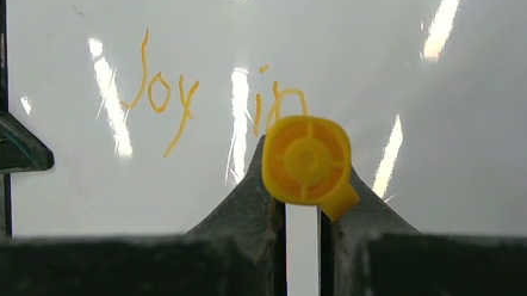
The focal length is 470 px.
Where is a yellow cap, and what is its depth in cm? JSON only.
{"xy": [307, 149], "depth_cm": 8.3}
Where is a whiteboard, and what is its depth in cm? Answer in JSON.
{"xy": [510, 99], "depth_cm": 21.4}
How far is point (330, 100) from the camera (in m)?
0.247
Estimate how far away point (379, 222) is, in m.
0.093
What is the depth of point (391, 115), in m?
0.236
